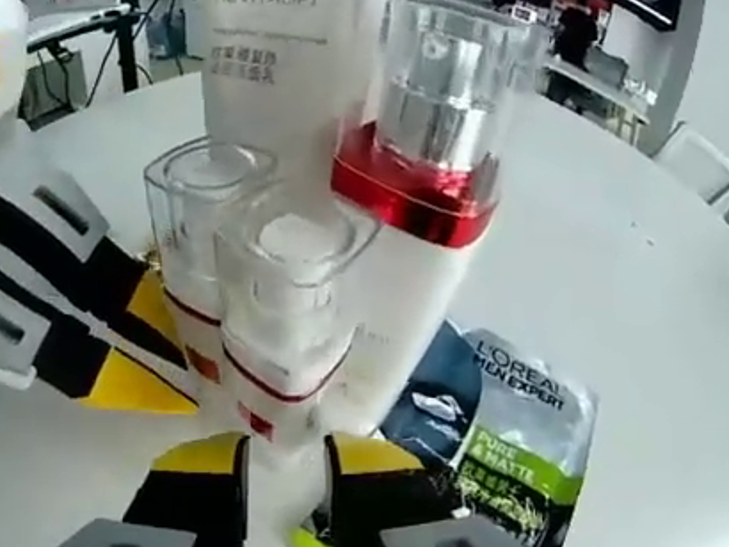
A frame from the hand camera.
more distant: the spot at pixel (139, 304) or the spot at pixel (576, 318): the spot at pixel (576, 318)
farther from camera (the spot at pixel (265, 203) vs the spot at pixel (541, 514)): the spot at pixel (541, 514)
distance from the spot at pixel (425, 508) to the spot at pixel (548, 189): 41.6 centimetres
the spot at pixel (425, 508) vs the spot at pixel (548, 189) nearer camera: the spot at pixel (425, 508)
